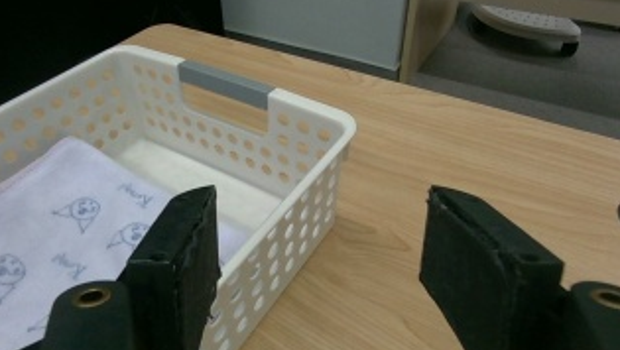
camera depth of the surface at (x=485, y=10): 67.6 in
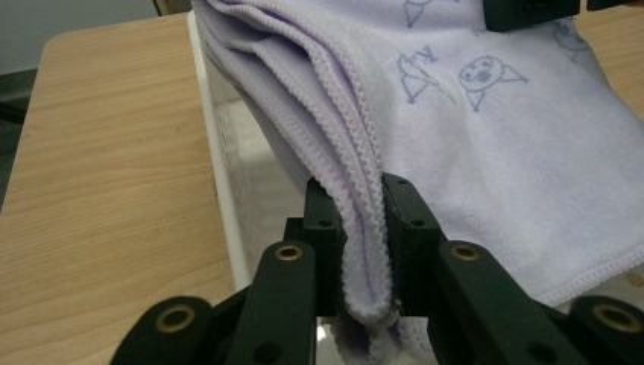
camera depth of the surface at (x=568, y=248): 4.4 in
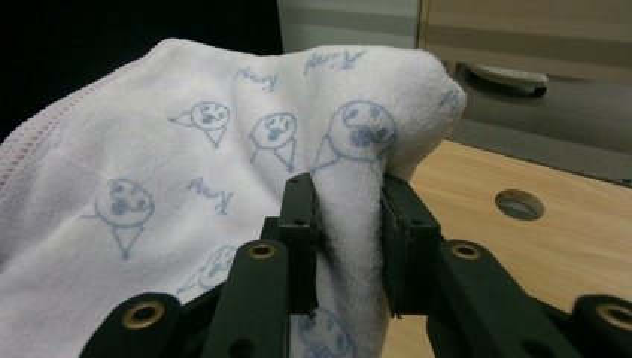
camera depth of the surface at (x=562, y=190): 14.8 in
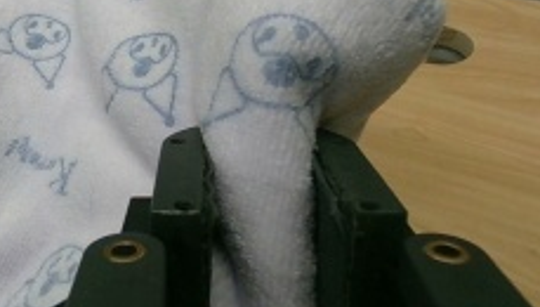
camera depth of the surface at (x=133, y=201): 3.3 in
